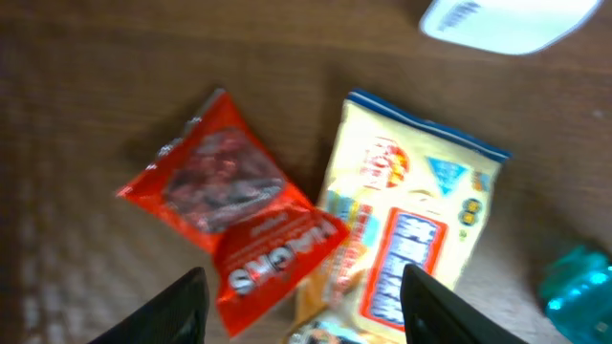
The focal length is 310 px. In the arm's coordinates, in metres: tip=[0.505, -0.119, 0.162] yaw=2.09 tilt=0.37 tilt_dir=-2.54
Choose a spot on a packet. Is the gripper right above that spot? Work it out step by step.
Packet: at (213, 186)
Going straight down, the gripper lands at: (310, 202)
Offset right in the picture ≈ -0.072 m
Offset up in the picture ≈ 0.011 m
Picture right, in the arm's axes = (cos(yaw), sin(yaw)) = (cos(2.09), sin(2.09)) = (-0.496, 0.868)
Picture up, in the arm's axes = (-sin(yaw), cos(yaw)) = (-0.868, -0.496)
Move = offset right × picture right + offset up × picture up = -0.072 × (-0.496, 0.868) + 0.011 × (-0.868, -0.496) = (0.026, -0.068) m
New position = tip + move = (0.505, -0.119) + (0.026, -0.068) = (0.531, -0.187) m
Distance to move = √(0.026² + (-0.068)²) = 0.073 m
Lined up (within 0.02 m)? 0.073 ≥ 0.02, so no
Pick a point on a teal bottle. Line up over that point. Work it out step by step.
Teal bottle: at (577, 286)
Going straight down, the gripper lands at: (310, 202)
Offset right in the picture ≈ 0.219 m
Offset up in the picture ≈ -0.069 m
Picture right, in the arm's axes = (cos(yaw), sin(yaw)) = (cos(2.09), sin(2.09)) = (-0.496, 0.868)
Picture up, in the arm's axes = (-sin(yaw), cos(yaw)) = (-0.868, -0.496)
Move = offset right × picture right + offset up × picture up = 0.219 × (-0.496, 0.868) + (-0.069) × (-0.868, -0.496) = (-0.049, 0.224) m
New position = tip + move = (0.505, -0.119) + (-0.049, 0.224) = (0.456, 0.105) m
Distance to move = √((-0.049)² + 0.224²) = 0.229 m
Lined up before the move (within 0.02 m)? 0.229 ≥ 0.02, so no
